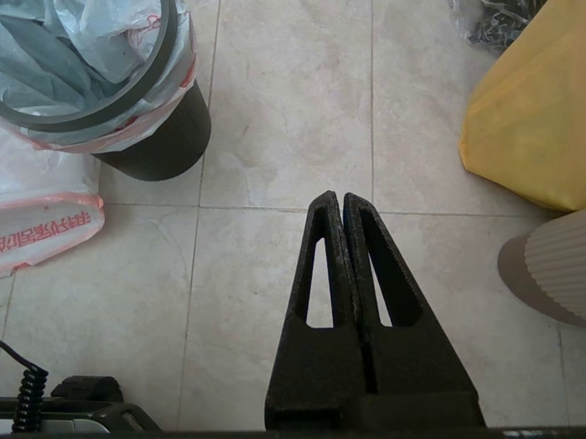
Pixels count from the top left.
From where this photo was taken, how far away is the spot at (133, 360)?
about 648 millimetres

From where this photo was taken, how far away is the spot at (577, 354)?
about 614 millimetres

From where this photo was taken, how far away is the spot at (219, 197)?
about 707 millimetres

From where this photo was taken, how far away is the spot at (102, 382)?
about 577 millimetres

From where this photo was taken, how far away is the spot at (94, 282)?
about 681 millimetres

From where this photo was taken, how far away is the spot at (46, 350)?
about 658 millimetres

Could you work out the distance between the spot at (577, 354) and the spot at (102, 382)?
about 743 millimetres

